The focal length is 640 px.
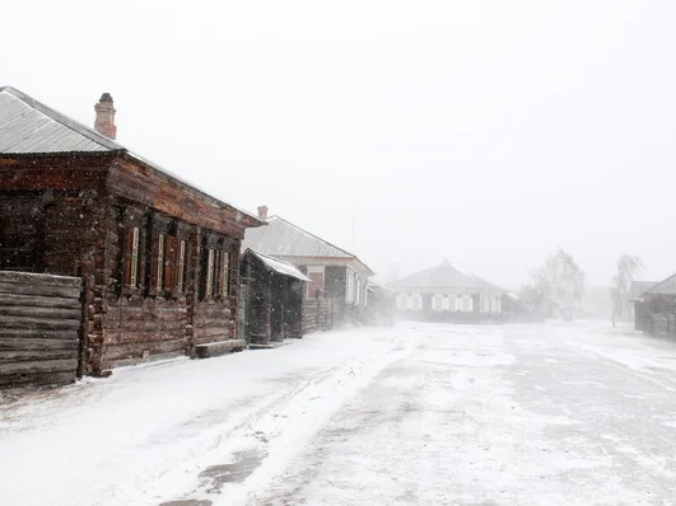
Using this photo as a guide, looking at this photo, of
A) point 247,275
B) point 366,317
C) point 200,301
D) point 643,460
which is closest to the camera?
point 643,460

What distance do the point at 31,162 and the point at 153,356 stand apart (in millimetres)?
4929

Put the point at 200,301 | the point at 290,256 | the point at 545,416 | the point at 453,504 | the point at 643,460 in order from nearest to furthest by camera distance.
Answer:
1. the point at 453,504
2. the point at 643,460
3. the point at 545,416
4. the point at 200,301
5. the point at 290,256

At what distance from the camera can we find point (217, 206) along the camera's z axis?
17587mm

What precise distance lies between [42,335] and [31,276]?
0.95 meters

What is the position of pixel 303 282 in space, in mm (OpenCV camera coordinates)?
(-1448, 1261, 27116)

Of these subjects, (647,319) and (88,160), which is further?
(647,319)

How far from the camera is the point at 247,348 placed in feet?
67.1

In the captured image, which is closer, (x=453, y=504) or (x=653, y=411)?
(x=453, y=504)

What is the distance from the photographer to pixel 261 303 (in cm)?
2187

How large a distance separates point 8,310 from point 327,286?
30.4 meters

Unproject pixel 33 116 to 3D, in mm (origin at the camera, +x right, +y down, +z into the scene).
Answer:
(-6070, -2730, 12810)

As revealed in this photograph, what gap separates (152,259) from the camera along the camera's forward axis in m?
13.9

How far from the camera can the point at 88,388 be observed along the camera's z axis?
10277 mm

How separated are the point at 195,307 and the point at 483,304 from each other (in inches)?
2246

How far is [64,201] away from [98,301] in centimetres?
196

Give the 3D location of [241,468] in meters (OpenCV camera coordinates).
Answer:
(-0.93, 2.08, 6.21)

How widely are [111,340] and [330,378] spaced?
4.51 m

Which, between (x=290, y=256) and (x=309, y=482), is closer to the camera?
(x=309, y=482)

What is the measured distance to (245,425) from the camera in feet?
26.9

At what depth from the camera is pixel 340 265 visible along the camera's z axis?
3906 cm

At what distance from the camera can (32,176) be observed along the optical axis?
38.6 feet

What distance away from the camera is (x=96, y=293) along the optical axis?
11.6m
